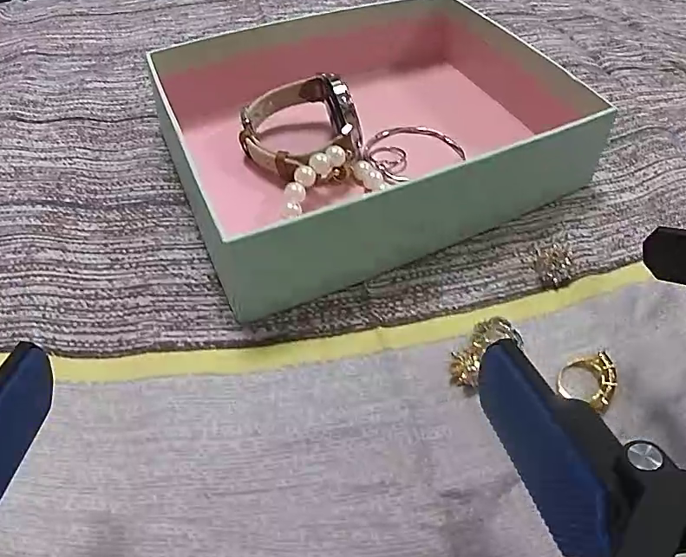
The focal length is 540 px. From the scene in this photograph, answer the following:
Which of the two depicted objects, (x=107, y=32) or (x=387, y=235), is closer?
(x=387, y=235)

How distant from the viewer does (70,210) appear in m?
0.230

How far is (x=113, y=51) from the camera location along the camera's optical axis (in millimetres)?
330

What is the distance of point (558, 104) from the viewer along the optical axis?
0.861ft

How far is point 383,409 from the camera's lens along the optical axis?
0.185 metres

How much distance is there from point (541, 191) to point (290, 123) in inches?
5.63

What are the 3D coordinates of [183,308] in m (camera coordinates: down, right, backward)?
(0.013, -0.063, -0.206)

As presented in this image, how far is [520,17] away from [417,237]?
0.905ft

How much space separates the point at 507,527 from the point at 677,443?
0.254ft

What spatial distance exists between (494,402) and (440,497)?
6.9 centimetres

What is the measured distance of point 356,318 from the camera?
21.2cm

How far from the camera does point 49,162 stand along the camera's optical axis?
0.246 m

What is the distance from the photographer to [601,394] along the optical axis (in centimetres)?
18.6

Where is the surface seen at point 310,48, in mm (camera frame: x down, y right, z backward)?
(-134, -17, -290)

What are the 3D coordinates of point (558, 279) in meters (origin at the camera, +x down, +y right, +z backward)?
(0.003, 0.096, -0.226)

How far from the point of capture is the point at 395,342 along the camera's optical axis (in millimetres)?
205

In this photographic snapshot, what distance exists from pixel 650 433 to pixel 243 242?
0.553ft

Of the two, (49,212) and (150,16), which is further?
(150,16)

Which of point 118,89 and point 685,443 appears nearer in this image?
point 685,443

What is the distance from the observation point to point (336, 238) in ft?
0.629

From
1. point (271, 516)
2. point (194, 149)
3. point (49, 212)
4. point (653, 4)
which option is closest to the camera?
point (271, 516)

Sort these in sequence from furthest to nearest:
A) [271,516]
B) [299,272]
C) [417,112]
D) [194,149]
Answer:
1. [417,112]
2. [194,149]
3. [299,272]
4. [271,516]

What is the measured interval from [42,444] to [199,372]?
0.206 ft
